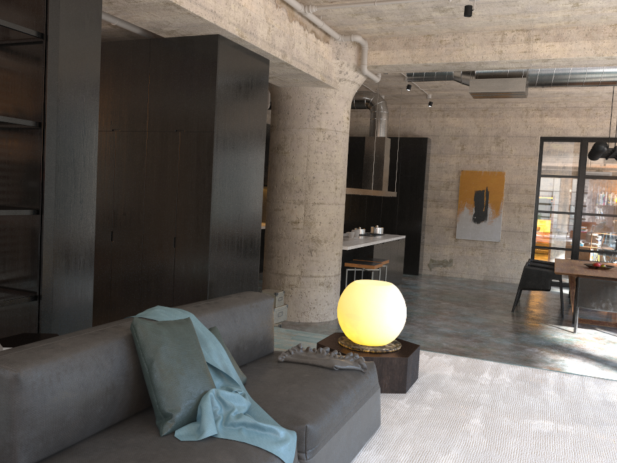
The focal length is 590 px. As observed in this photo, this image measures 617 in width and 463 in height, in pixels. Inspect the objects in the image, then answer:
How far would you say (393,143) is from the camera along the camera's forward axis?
1318 centimetres

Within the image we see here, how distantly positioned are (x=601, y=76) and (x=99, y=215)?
5987 mm

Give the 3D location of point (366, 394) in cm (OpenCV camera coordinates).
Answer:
(29, 80, 292)

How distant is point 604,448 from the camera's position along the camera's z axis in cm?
307

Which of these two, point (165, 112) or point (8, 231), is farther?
point (165, 112)

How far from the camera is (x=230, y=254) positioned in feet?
18.4

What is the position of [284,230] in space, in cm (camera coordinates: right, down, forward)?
(-32, -1, 771)

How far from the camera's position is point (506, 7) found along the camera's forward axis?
19.8 ft

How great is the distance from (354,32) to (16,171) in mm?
4766

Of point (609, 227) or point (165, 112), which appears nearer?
point (165, 112)

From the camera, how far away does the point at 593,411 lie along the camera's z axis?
142 inches

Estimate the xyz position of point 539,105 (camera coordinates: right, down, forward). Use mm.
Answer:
(4793, -2602, 12383)

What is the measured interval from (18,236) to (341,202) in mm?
4836

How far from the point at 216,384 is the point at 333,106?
19.0 ft

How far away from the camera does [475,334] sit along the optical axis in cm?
760

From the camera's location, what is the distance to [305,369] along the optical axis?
9.25ft

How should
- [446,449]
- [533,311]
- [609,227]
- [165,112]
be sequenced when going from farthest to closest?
1. [609,227]
2. [533,311]
3. [165,112]
4. [446,449]

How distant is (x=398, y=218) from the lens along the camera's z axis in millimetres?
13197

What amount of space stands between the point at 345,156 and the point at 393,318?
4400 mm

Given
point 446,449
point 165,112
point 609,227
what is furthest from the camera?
point 609,227

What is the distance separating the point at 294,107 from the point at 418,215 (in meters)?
6.16

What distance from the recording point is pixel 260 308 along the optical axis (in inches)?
118

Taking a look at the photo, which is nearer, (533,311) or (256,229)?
(256,229)
